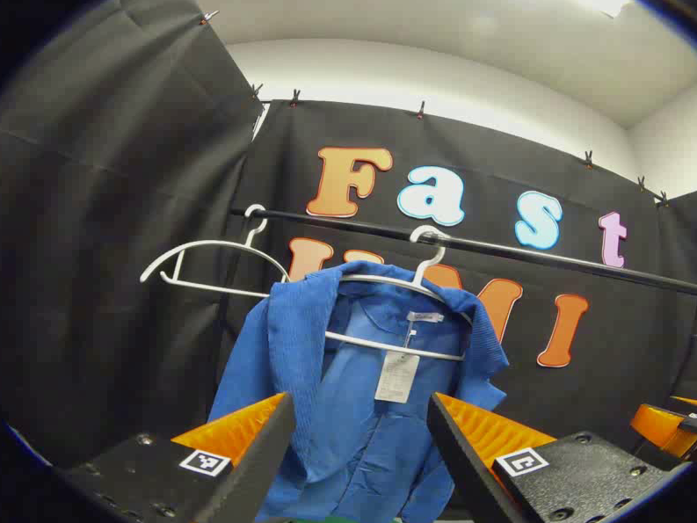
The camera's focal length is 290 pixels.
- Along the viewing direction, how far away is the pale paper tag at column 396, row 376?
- About 38.1cm.
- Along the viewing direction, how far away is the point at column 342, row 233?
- About 94.1cm.
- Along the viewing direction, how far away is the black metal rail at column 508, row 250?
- About 33.7cm.
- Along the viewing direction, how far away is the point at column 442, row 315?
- About 39.6cm.
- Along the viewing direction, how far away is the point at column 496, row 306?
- About 80.7cm.
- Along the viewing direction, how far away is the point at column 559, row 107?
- About 110.8cm.
